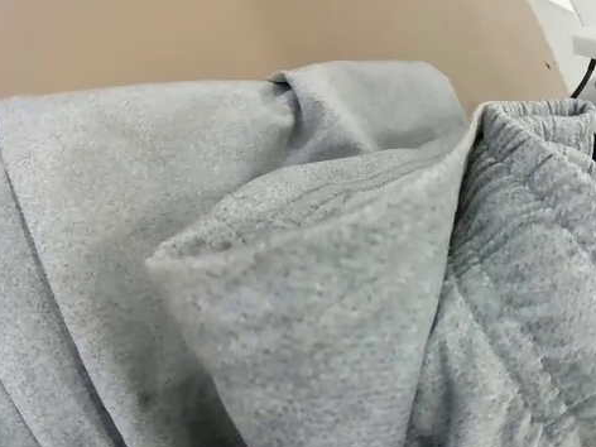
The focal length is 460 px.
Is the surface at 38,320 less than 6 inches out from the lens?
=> yes
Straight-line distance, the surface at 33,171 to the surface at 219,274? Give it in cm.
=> ~9.2 centimetres
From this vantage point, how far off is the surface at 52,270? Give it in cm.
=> ~12.4 centimetres
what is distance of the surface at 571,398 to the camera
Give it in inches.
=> ~2.7 inches
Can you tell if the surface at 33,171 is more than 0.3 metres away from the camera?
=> no
